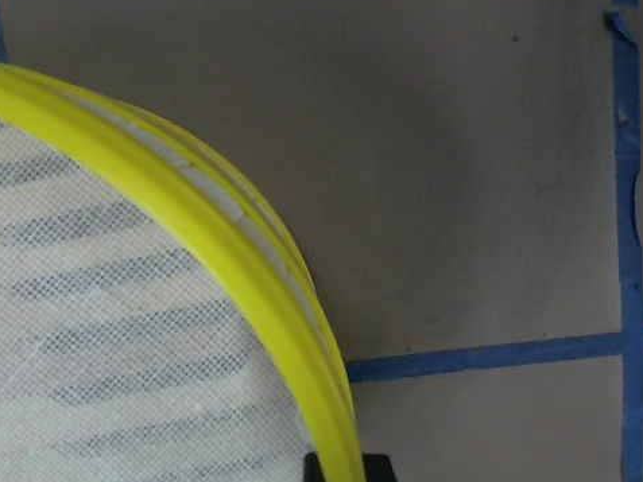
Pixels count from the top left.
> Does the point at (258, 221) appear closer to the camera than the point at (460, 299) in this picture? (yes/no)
Yes
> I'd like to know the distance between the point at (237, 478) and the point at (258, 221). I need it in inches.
2.8 inches
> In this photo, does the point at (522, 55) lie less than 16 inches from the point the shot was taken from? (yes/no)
Yes
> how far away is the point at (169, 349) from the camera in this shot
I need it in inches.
6.1 inches
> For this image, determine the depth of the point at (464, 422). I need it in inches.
10.6 inches
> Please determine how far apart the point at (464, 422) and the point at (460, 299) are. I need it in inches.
2.1 inches
